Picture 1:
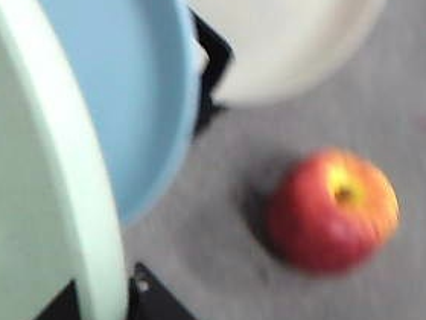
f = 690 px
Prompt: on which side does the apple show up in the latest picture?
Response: Right.

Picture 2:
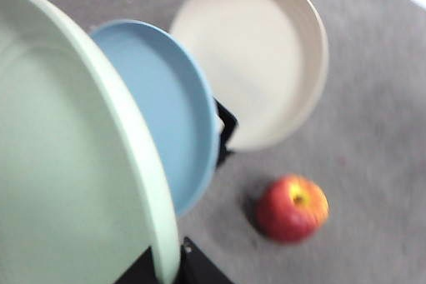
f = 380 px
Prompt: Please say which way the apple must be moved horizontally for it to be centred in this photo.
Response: Left.

